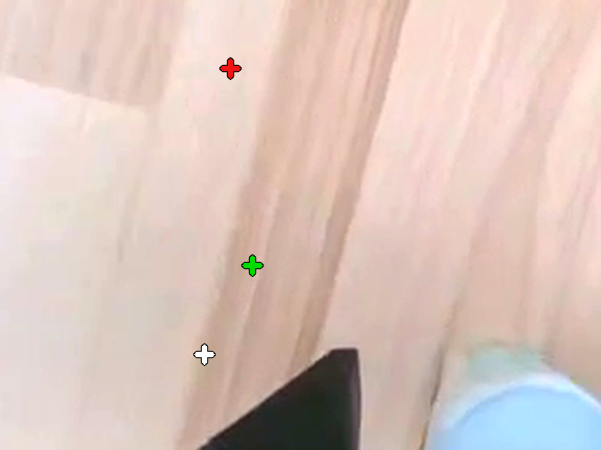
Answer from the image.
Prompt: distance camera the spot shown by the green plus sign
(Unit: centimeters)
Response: 15.4cm

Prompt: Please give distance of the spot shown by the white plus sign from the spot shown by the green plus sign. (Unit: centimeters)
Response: 2.2cm

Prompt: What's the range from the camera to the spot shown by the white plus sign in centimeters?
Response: 15.5cm

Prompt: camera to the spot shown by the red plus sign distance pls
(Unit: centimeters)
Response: 15.7cm

